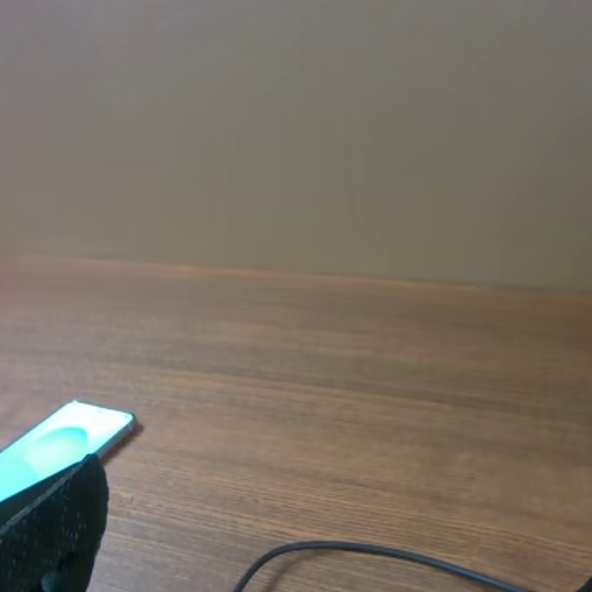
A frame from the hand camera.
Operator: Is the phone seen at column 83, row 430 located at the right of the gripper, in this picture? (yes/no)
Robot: No
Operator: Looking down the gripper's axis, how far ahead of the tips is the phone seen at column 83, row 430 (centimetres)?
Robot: About 23.3 cm
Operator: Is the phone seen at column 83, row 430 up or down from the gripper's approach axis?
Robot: Down
